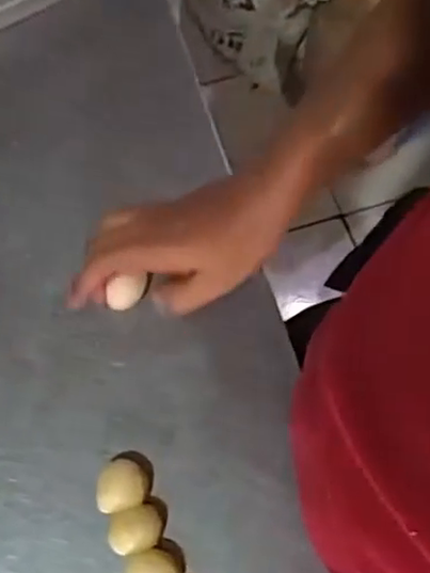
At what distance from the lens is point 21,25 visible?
2.099 ft

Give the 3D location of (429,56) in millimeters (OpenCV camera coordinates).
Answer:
(125, -135, 441)

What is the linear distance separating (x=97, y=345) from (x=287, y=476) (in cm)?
17.3

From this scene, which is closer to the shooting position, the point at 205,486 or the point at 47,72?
the point at 205,486

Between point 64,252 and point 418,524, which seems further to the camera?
point 64,252

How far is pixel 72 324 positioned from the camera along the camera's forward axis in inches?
21.21

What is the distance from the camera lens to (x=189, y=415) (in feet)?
1.702

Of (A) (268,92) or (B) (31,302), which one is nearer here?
(B) (31,302)

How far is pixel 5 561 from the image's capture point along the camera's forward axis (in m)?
0.473

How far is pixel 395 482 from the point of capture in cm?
30.3

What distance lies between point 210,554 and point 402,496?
22.9 cm

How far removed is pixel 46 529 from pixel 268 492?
163 mm

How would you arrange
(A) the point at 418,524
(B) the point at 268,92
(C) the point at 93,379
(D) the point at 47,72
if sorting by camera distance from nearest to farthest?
1. (A) the point at 418,524
2. (C) the point at 93,379
3. (D) the point at 47,72
4. (B) the point at 268,92

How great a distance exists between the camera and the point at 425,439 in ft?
0.952

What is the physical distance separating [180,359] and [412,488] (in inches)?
10.53

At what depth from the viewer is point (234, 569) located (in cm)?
48.4

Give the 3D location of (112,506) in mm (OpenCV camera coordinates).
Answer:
(-71, 153, 474)

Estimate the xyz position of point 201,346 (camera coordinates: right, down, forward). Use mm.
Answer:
(-11, 47, 541)

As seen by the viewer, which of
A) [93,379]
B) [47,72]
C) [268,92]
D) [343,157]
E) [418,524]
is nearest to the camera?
[418,524]

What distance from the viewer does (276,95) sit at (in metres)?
1.699

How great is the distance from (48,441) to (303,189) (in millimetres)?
255

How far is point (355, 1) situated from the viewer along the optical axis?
1.343 metres
